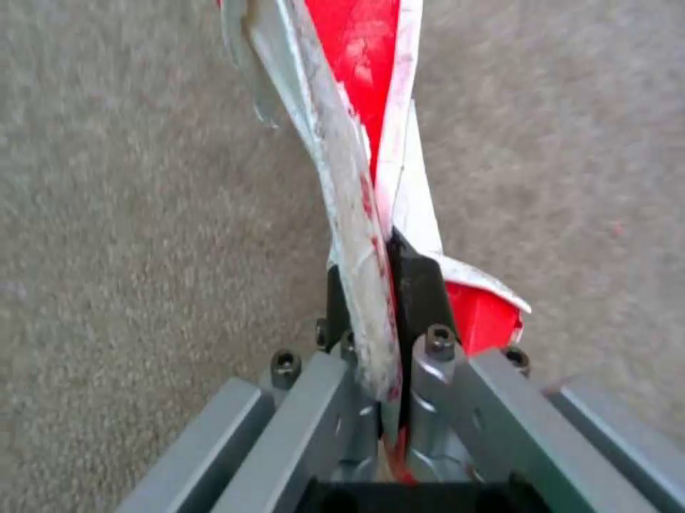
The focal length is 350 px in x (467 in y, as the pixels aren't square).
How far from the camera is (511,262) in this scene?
0.721ft

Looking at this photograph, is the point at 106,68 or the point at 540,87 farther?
the point at 540,87

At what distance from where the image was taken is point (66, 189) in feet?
0.59

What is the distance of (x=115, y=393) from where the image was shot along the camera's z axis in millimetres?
169

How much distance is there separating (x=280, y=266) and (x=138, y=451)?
96mm

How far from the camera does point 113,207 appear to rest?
0.594 ft

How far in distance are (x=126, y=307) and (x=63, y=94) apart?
9.4cm

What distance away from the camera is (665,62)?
27.1 cm

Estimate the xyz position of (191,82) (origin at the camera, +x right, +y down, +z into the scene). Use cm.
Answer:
(-8.7, -7.5, 19.8)

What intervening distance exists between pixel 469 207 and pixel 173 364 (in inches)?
7.19

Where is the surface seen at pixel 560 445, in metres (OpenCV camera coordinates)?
(0.038, 0.025, 0.061)

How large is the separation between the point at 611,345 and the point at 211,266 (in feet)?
0.82

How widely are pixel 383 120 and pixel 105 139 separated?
15.3 cm

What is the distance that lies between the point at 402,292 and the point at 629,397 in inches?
8.23

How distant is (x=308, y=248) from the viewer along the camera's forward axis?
19.7 cm

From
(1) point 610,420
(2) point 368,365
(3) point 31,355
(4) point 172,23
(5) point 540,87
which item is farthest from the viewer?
(5) point 540,87

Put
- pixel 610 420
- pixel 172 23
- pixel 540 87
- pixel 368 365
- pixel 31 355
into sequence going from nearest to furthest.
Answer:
pixel 610 420, pixel 368 365, pixel 31 355, pixel 172 23, pixel 540 87

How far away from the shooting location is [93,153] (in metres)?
0.18

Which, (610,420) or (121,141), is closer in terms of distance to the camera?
(610,420)

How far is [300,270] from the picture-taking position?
0.20 m

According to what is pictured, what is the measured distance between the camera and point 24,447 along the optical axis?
6.28 inches

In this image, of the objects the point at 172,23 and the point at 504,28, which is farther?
the point at 504,28

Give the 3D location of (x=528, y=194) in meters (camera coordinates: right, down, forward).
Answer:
(0.122, -0.031, 0.229)
